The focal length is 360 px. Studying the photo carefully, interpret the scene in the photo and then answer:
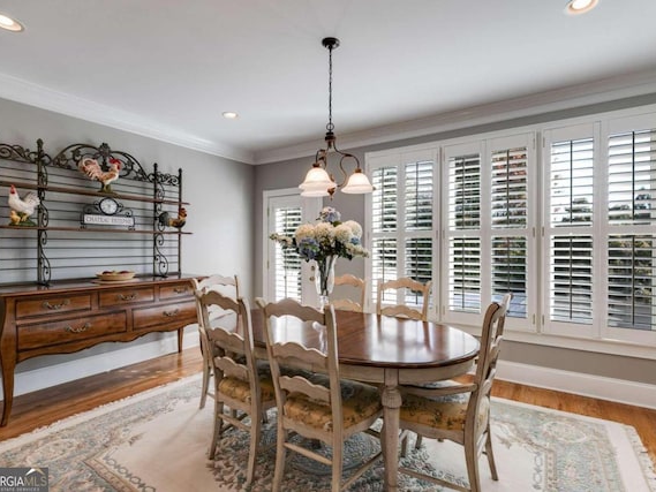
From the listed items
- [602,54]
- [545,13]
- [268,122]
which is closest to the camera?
[545,13]

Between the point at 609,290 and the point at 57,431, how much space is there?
14.2 ft

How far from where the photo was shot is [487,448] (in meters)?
2.00

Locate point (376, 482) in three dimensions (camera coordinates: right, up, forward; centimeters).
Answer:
(27, -129, 198)

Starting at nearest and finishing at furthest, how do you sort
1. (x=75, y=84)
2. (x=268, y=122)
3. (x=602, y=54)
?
(x=602, y=54) → (x=75, y=84) → (x=268, y=122)

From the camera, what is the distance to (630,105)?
2908 millimetres

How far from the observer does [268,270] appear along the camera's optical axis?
5.41 m

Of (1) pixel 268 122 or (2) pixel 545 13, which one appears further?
(1) pixel 268 122

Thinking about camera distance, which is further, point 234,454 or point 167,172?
point 167,172

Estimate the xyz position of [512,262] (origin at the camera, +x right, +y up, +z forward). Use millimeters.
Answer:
(1769, -154, 3410)

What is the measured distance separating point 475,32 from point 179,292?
11.4ft

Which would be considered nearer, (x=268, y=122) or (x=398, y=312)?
(x=398, y=312)

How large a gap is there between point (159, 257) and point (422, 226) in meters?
3.03

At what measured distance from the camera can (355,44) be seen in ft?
8.20

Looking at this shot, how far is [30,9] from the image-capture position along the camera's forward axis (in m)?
2.21

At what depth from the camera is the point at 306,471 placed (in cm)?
208

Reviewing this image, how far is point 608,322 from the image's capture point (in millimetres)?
2967

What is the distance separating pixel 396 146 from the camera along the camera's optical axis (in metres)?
4.18

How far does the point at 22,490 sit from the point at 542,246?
4.05 meters

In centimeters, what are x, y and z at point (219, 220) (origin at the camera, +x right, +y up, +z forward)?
(-148, 35, 505)

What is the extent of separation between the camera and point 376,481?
1.99 meters

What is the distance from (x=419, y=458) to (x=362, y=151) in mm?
3317

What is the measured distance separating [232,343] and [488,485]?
5.26 feet
